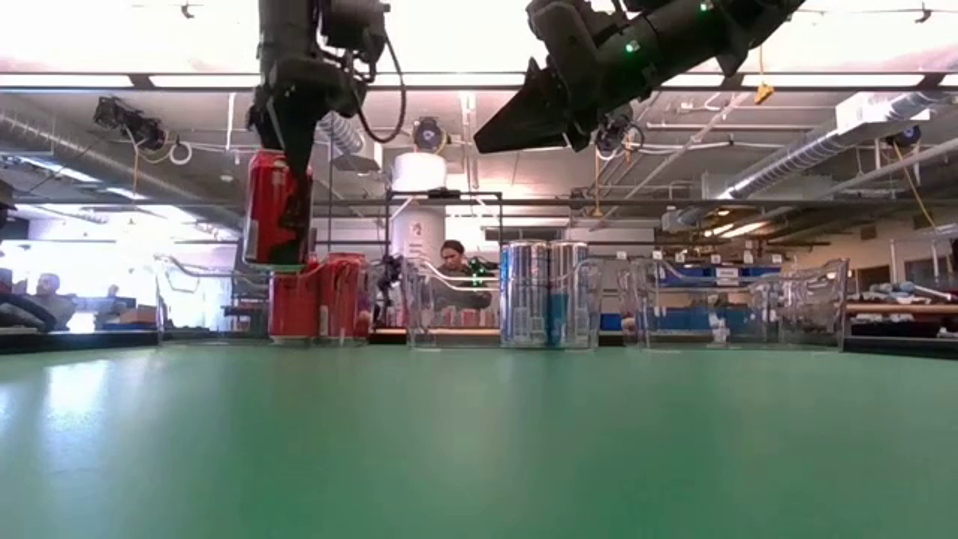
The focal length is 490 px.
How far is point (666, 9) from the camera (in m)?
0.361
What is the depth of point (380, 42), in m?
0.559
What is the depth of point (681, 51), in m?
0.364
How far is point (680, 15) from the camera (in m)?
0.357
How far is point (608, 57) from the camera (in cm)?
36.7
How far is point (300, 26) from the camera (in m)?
0.508
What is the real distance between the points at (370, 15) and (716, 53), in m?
0.364
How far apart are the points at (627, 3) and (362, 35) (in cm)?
29.3
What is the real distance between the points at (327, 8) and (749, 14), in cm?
41.2
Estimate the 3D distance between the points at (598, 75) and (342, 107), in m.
0.352
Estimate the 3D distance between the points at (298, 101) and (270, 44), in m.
0.083
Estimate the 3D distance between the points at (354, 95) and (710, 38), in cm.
36.1
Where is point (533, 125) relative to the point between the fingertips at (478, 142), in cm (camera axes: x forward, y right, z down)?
-3.3, 4.3, -0.5
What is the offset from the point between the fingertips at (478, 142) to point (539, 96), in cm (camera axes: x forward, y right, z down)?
-3.0, 4.9, -2.9
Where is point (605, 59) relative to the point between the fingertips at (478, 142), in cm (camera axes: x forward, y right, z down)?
-4.9, 9.6, -5.0
